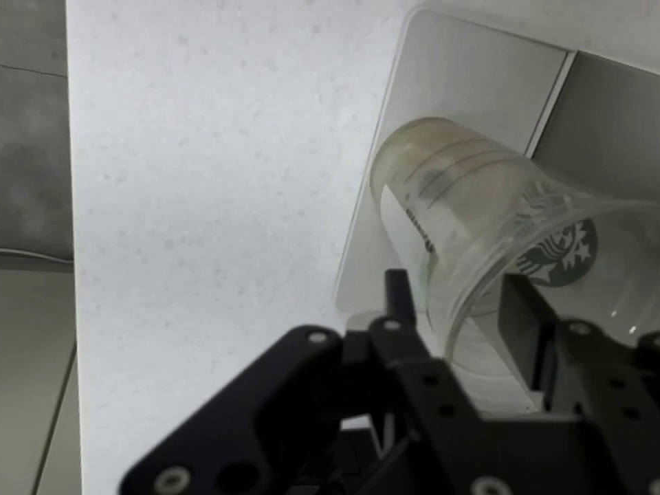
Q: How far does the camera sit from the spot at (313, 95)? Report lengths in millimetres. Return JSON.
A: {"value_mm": 266}
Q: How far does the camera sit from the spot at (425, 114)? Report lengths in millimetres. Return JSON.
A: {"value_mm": 279}
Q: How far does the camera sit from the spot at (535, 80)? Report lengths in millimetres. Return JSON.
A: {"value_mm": 278}
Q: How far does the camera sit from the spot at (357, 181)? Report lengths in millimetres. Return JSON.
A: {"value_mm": 298}
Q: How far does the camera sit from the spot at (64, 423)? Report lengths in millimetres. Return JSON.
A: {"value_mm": 816}
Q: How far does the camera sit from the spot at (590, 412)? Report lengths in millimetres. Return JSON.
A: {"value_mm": 87}
